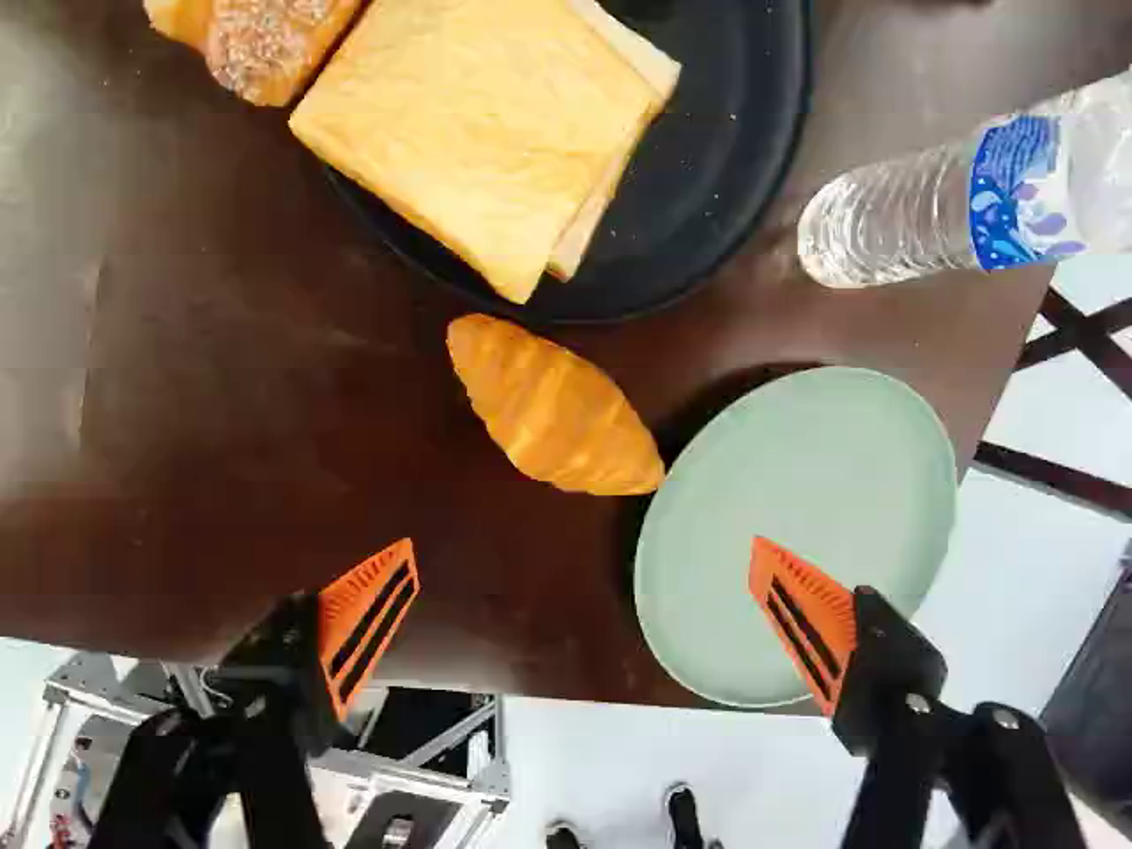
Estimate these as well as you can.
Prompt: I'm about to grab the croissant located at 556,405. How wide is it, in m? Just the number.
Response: 0.064

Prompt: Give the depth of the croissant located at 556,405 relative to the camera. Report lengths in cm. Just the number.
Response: 20.4

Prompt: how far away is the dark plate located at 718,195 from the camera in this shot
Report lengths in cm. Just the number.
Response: 22.9

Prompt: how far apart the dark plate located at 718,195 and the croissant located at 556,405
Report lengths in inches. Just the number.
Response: 5.9

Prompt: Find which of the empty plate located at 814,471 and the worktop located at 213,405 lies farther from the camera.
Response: empty plate

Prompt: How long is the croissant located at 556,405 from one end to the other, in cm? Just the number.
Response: 13.2

